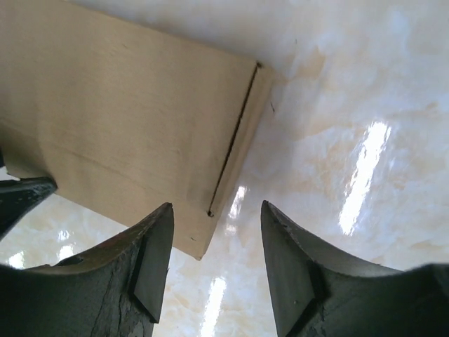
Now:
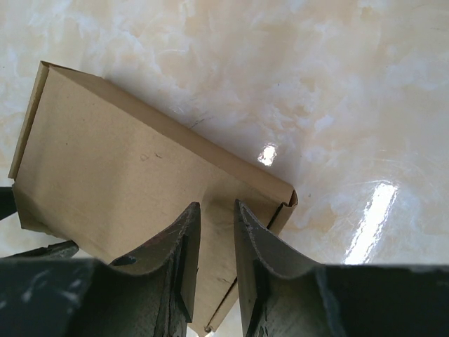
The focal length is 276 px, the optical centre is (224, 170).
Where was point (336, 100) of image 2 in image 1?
out of view
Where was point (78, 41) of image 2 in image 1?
out of view
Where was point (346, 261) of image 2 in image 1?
[338, 104]
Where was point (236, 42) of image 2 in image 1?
out of view
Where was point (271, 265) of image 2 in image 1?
on the gripper
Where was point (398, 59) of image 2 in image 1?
out of view
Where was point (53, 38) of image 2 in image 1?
out of view
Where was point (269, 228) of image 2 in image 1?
on the gripper
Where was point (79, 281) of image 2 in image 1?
on the gripper
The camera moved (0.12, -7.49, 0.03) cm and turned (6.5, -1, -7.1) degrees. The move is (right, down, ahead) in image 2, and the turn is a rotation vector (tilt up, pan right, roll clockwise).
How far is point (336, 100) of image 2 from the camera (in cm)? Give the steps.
Match in image 1: out of view, so can't triangulate
Estimated depth ≈ 17.8 cm
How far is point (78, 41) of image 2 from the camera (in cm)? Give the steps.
Match in image 1: out of view, so can't triangulate
Estimated depth ≈ 23.3 cm
